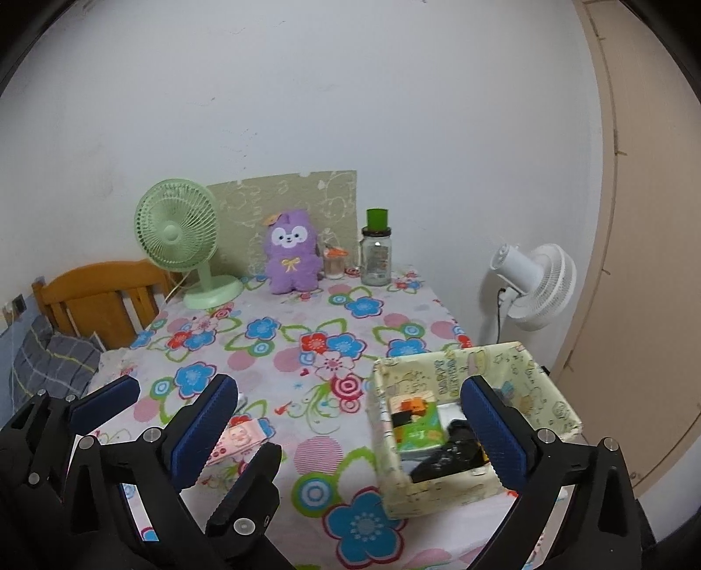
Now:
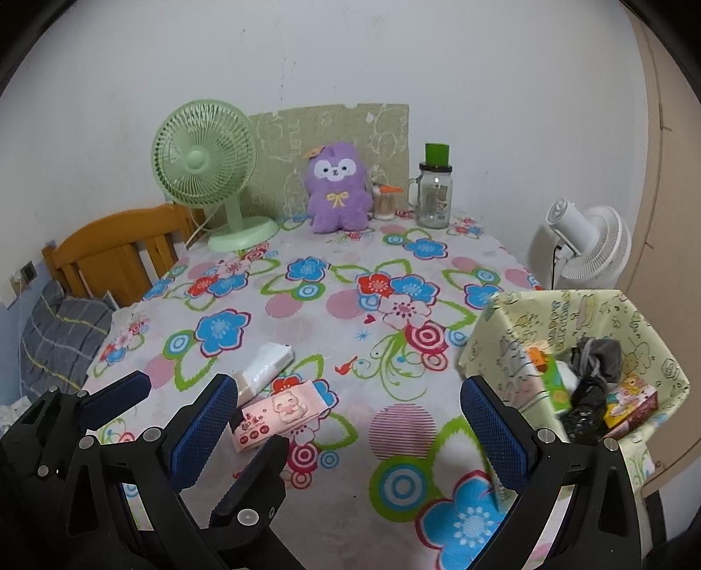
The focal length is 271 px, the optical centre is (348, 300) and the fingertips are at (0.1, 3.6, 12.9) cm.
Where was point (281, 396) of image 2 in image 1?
[235, 429]
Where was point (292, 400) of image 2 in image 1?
[243, 431]
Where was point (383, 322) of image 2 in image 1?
[315, 375]
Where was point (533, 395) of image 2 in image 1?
[383, 435]
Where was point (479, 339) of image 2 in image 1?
[372, 391]
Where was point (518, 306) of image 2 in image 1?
[400, 367]
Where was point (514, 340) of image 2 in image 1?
[378, 395]
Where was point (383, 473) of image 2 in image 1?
[301, 483]
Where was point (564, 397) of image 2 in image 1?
[437, 436]
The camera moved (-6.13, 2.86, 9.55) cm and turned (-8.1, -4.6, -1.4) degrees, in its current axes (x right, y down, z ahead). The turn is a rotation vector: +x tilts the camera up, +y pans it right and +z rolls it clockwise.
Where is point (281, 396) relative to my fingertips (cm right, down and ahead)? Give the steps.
In image 1: (235, 429)
Lens distortion: too large to triangulate
Estimated depth ≈ 23.1 cm
Right of the camera ≈ -6.1 cm
Down from the camera ≈ 8.8 cm
From the fingertips = (right, down, depth) - fingertips = (-6.1, 8.8, 23.1) - (0.1, 3.6, 12.9) = (-6.2, 5.2, 10.2) cm
If I closed now, would that point be between the fingertips? no
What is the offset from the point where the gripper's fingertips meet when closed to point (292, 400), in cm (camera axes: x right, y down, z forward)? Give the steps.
In image 1: (243, 431)
Lens distortion: too large to triangulate
Estimated depth ≈ 22.8 cm
Right of the camera ≈ -5.0 cm
Down from the camera ≈ 8.9 cm
From the fingertips = (right, down, depth) - fingertips = (-5.0, 8.9, 22.8) - (0.1, 3.6, 12.9) = (-5.1, 5.3, 9.9) cm
If I closed now, would that point be between the fingertips? no
